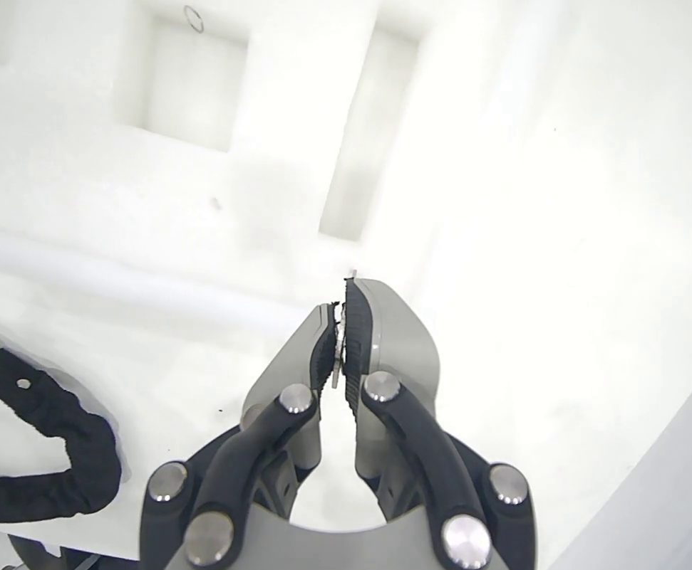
<question>Which one is more distant from the lens: the spot at (683, 535) or the spot at (605, 433)?</question>
<answer>the spot at (683, 535)</answer>
<question>Which is the closer of the two, the spot at (308, 11) or the spot at (670, 526)?</question>
<answer>the spot at (308, 11)</answer>
<question>Work out how far the key at (340, 341) is from the camera's viewpoint.</question>
<answer>121 mm</answer>
<question>please estimate depth for the spot at (358, 26)</question>
<answer>142 mm</answer>
<question>Checking: how far is the spot at (567, 524) from my camera right now?</question>
<answer>300 mm</answer>
<question>Let me know the depth of the spot at (482, 319).</question>
<answer>225 mm</answer>
